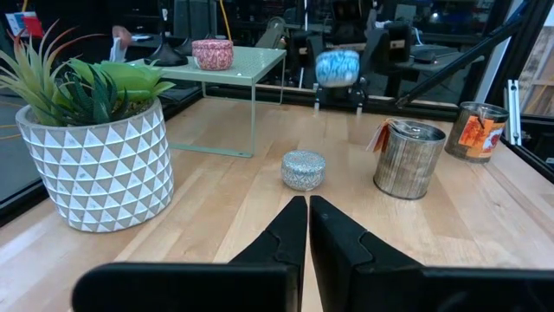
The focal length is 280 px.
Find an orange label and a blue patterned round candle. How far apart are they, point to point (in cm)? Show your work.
Orange label: at (479, 138), depth ≈ 46.6 cm
Blue patterned round candle: at (303, 167), depth ≈ 37.3 cm
Difference in the image plane ≈ 30.8 cm
Depth difference = 46.6 - 37.3 = 9.3 cm
Straight-line distance = √(difference in the image plane² + depth difference²) = √(30.8² + 9.3²) = 32.2 cm
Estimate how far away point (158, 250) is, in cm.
28.2
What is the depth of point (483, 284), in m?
0.035
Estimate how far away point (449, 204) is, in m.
0.376
